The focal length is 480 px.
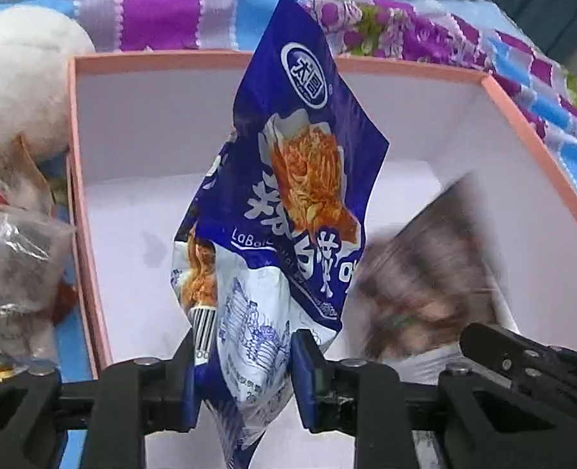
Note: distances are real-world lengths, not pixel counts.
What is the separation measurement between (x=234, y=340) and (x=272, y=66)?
84 mm

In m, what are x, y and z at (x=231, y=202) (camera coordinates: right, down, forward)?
(-0.019, -0.011, 0.157)

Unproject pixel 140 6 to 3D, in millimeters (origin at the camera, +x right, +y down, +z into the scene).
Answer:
(-132, -209, 385)

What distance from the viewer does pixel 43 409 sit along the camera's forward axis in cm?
7.5

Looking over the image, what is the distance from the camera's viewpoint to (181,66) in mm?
271

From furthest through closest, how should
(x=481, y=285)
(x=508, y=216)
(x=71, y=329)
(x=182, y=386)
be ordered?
(x=508, y=216), (x=71, y=329), (x=481, y=285), (x=182, y=386)

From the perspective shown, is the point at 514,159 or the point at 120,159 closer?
the point at 120,159

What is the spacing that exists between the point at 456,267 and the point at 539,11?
7.717 feet

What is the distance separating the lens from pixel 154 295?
30.4 centimetres

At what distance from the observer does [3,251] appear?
21.7cm

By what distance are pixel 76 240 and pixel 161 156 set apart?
0.129 meters

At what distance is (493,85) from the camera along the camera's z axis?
379mm

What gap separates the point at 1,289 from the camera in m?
0.219

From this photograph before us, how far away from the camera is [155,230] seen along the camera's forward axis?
328mm

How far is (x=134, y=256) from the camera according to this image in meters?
0.313

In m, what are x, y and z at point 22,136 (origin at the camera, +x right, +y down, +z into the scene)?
(-0.167, -0.062, 0.265)

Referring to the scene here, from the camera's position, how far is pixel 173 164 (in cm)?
34.2

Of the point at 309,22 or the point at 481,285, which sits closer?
the point at 309,22

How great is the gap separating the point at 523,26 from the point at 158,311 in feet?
7.967

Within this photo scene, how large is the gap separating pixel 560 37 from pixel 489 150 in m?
2.137

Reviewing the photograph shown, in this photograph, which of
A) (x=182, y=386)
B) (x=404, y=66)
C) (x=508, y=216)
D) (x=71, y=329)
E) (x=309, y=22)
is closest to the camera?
(x=182, y=386)

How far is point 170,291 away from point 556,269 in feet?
0.991

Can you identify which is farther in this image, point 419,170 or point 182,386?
point 419,170
